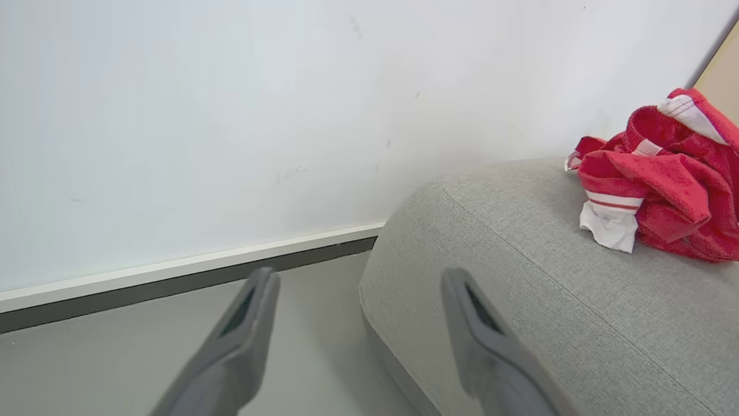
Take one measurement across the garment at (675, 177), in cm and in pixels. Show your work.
Physical size ≈ 17.3 cm
Edge pixels: (642, 107), (715, 261)
Apparent size = √((715 − 642)² + (261 − 107)²) = 170 px
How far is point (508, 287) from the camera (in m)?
0.411
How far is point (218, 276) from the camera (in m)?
0.704
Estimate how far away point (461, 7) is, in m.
0.634
